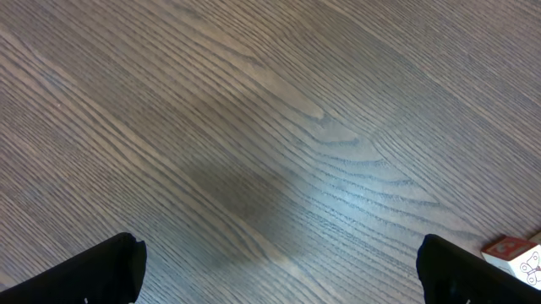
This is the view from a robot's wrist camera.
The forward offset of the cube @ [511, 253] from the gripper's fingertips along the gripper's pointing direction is 95 millimeters.
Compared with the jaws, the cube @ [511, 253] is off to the right.
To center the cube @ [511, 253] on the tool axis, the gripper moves 199 millimeters right and 102 millimeters down.
